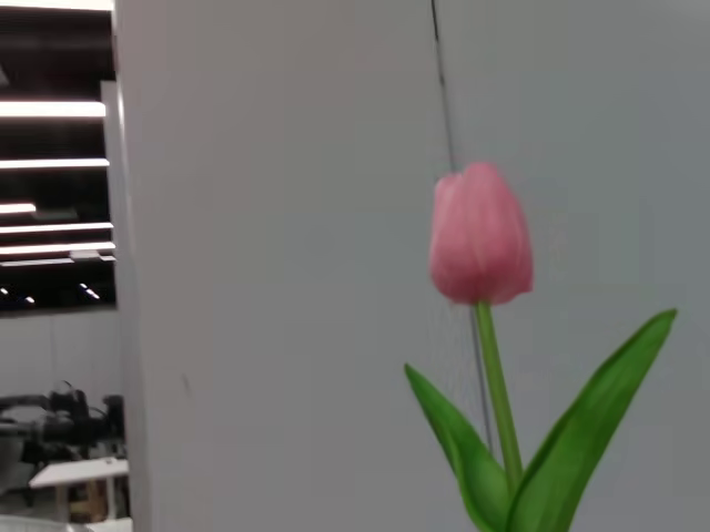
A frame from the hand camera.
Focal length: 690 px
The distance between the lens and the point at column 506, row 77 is 85.4 cm.
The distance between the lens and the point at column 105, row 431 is 162.0 cm.
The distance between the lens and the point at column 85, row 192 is 631.7 cm.
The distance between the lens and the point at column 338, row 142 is 80.2 cm.
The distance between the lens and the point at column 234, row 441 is 72.9 cm.
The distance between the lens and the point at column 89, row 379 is 613.3 cm.
